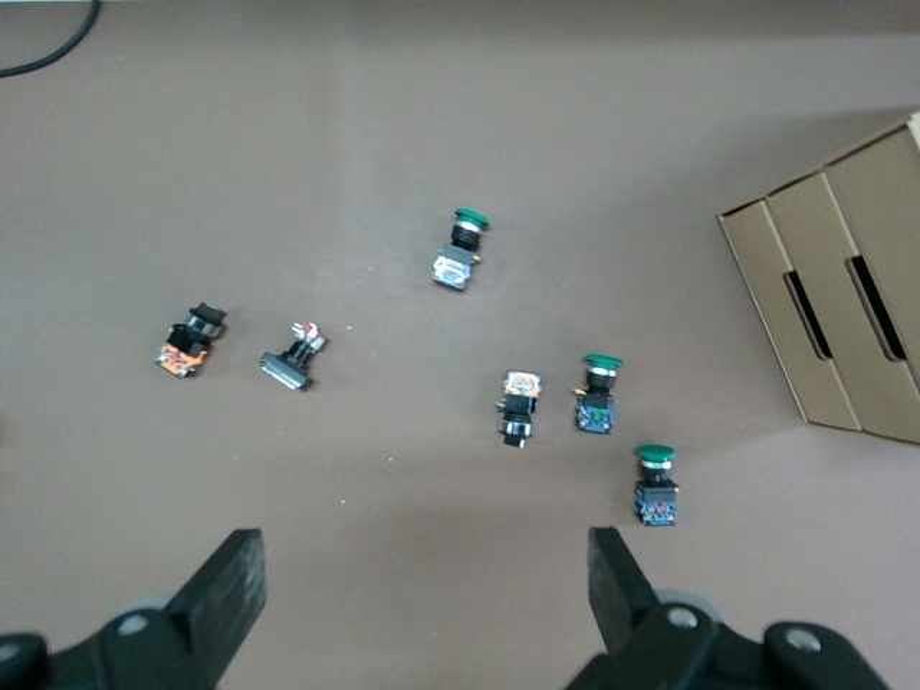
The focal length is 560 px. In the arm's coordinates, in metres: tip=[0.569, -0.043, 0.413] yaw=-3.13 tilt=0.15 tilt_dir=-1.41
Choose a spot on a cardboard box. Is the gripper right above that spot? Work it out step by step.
Cardboard box: pixel (825, 247)
Going straight down, the gripper lands at: (459, 417)
Error right in the image: about 0.306 m
Error up in the image: about 0.146 m
Image right, in the arm's axes = (cos(yaw), sin(yaw)) = (cos(-3.13), sin(-3.13)) = (-1.000, -0.012)
Image up, in the arm's axes = (-sin(yaw), cos(yaw)) = (0.012, -1.000)
Move = error right * image right + error up * image up = 0.306 * (-1.000, -0.012) + 0.146 * (0.012, -1.000) = (-0.304, -0.150) m
New position = tip + move = (0.569, -0.043) + (-0.304, -0.150) = (0.265, -0.193) m
Distance to move = sqrt((-0.304)^2 + (-0.150)^2) = 0.339 m
Lined up (within 0.02 m)? 0.339 >= 0.02, so no
